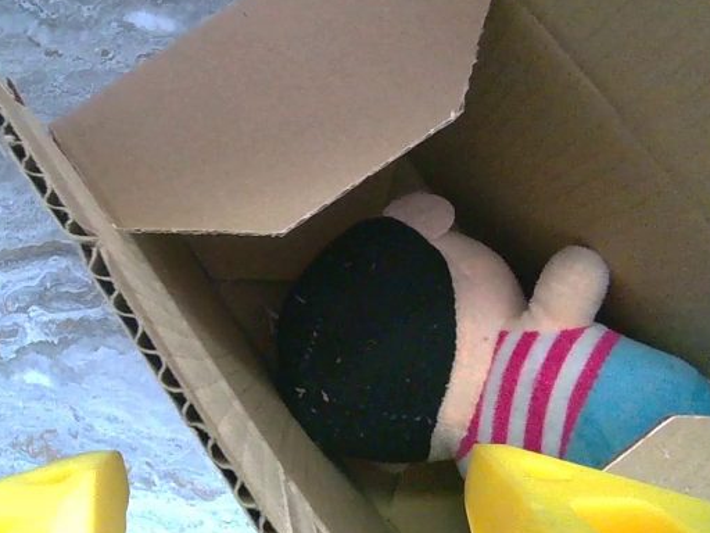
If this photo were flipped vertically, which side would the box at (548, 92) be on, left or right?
right

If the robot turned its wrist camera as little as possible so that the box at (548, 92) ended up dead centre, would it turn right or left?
right

